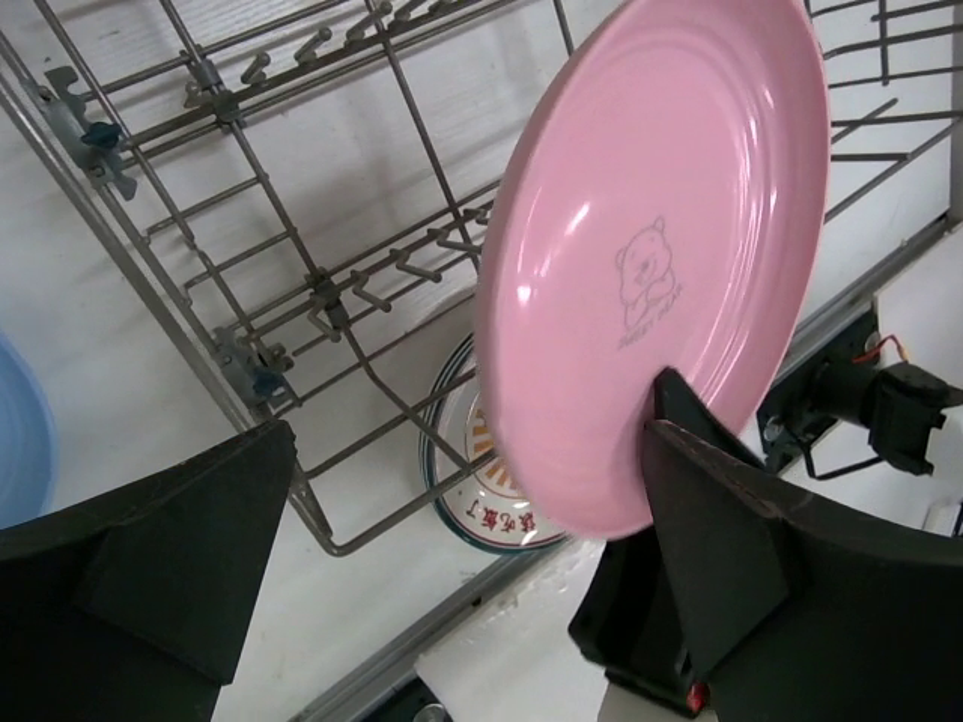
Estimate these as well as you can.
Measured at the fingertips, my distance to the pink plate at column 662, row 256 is 12.6 centimetres.
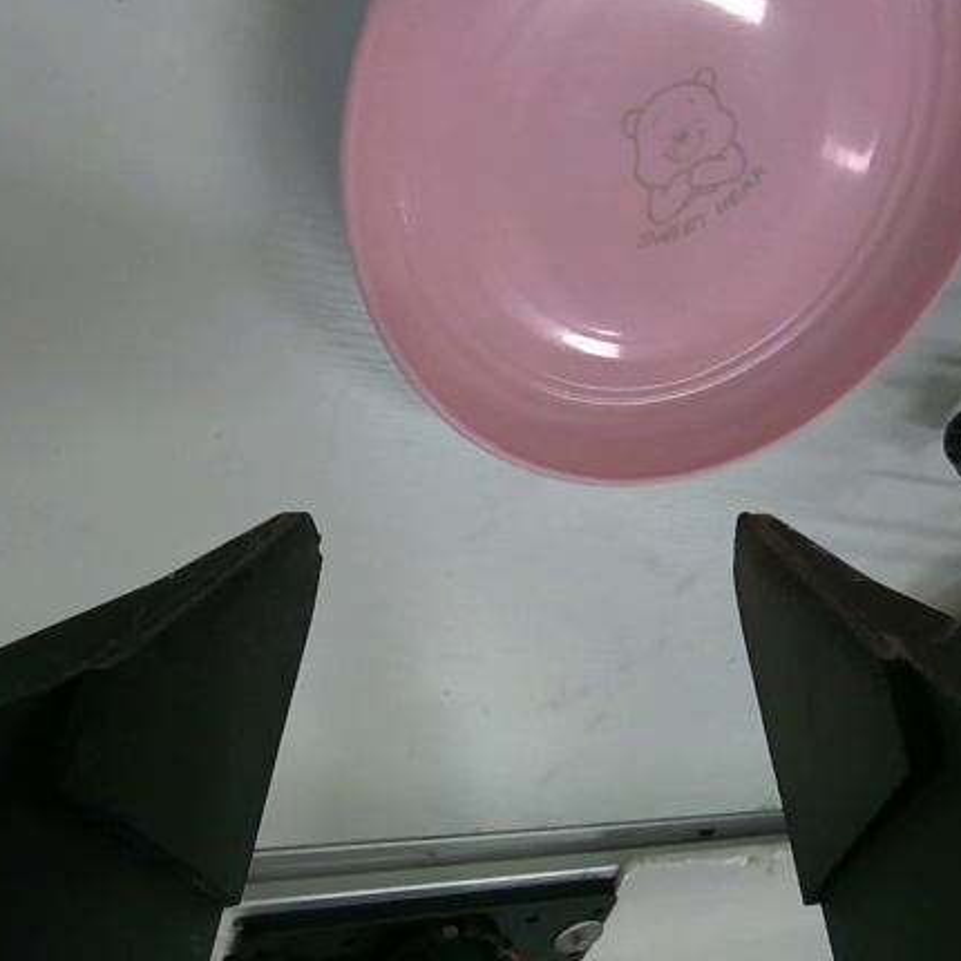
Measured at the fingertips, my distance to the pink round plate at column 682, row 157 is 14.6 centimetres.
